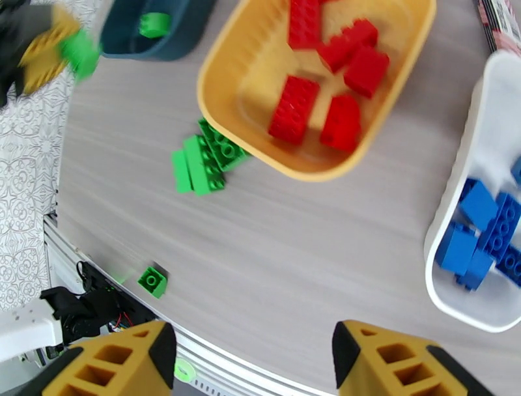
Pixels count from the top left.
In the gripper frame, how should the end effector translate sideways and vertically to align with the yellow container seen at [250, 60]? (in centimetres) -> It's 1.1 cm to the left and 9.6 cm up.
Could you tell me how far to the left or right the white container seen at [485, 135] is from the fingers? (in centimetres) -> Roughly 22.7 cm to the right.
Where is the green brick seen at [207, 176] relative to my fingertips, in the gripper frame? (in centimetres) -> The fingertips will meet the green brick seen at [207, 176] after a gripper-frame move of 5.5 cm to the left, 2.2 cm down and 20.6 cm forward.
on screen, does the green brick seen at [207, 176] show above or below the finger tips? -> The green brick seen at [207, 176] appears above the finger tips in the image.
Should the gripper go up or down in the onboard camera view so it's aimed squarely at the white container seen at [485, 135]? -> I'd say up.
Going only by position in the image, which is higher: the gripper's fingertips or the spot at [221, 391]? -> The gripper's fingertips are higher in the image.
